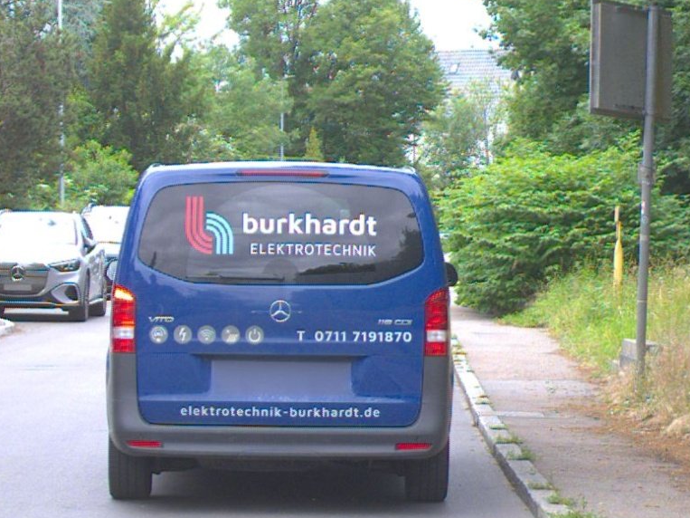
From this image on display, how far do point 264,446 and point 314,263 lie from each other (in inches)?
37.6

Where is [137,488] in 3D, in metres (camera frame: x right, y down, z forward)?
(-1.11, 1.21, 16.50)

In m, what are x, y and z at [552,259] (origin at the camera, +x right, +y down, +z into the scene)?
(3.16, 0.01, 47.28)

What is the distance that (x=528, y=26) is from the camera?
6116 cm

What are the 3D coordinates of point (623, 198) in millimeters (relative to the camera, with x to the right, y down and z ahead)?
(4288, -926, 47781)

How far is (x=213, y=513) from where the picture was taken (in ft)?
54.2

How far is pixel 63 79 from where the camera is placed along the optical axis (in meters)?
63.3

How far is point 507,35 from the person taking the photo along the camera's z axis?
61350 millimetres

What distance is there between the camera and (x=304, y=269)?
51.8ft

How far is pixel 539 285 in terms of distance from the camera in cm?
4761

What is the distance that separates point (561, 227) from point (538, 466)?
1135 inches

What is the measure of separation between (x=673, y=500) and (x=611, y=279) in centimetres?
2903

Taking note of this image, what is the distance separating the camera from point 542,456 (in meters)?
19.1

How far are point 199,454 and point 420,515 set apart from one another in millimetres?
1416

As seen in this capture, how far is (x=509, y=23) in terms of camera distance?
61.3 metres

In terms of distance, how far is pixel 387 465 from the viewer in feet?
52.0
